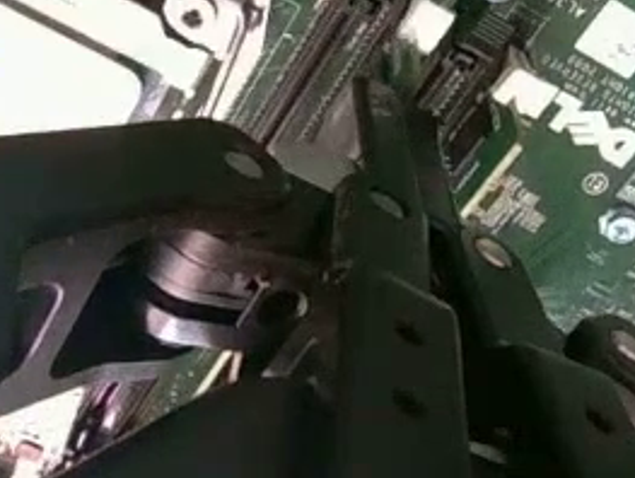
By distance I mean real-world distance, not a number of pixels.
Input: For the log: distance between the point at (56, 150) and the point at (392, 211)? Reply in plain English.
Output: About 0.046 meters.
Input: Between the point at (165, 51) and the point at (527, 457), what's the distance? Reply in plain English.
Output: Roughly 0.110 meters.
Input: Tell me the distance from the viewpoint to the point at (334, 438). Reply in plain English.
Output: Somewhere near 0.079 meters.
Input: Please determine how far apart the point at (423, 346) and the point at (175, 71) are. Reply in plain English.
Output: ~0.100 meters
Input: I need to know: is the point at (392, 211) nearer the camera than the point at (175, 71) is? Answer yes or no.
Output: Yes.
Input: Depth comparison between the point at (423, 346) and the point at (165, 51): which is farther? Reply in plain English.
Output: The point at (165, 51) lies farther out.
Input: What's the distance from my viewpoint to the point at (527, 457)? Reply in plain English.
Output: The camera is 0.096 meters from the point at (527, 457).
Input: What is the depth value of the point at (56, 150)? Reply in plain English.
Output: About 0.102 meters.
